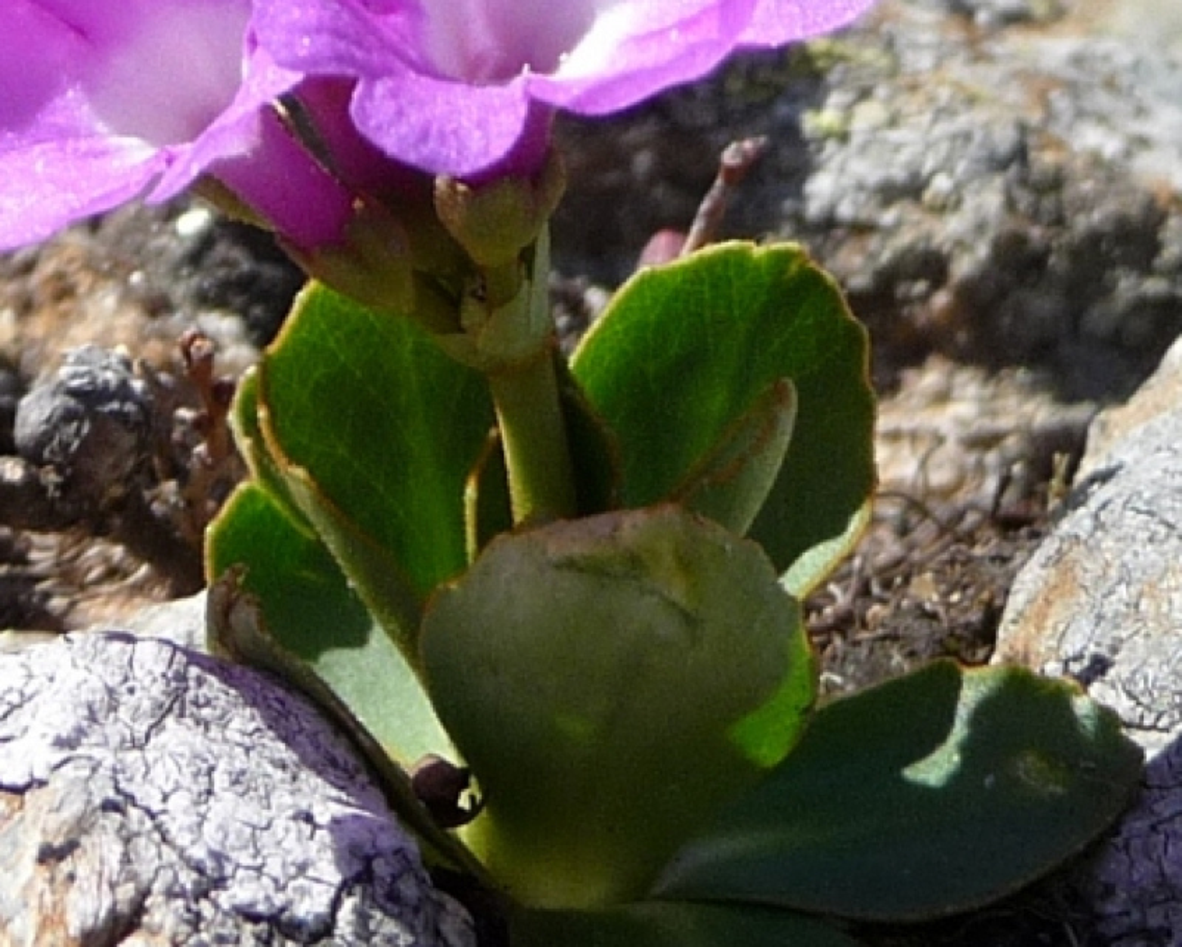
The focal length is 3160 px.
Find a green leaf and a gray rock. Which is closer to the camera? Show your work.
Green leaf: pixel (921, 800), depth ≈ 17.4 cm
Gray rock: pixel (87, 423), depth ≈ 21.5 cm
Depths: 17.4 < 21.5
Answer: green leaf
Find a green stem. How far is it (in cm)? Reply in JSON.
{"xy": [535, 440], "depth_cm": 16.7}
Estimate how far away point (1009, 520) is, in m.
0.229
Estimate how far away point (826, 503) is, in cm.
18.6
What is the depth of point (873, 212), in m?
0.244
